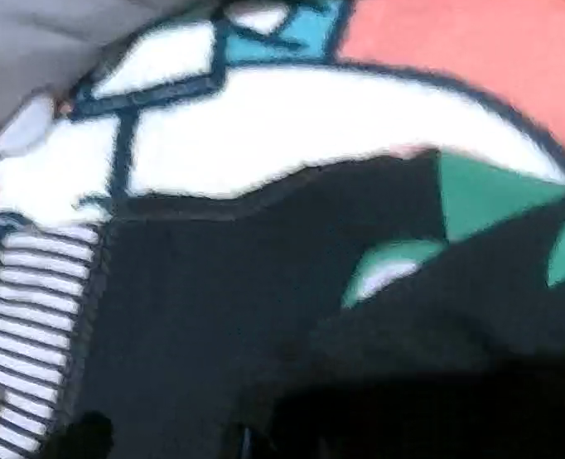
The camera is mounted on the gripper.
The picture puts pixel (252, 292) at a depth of 14 cm.
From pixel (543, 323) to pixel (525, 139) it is 8 cm.
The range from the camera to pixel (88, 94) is 26 cm.
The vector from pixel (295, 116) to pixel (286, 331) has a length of 9 cm.
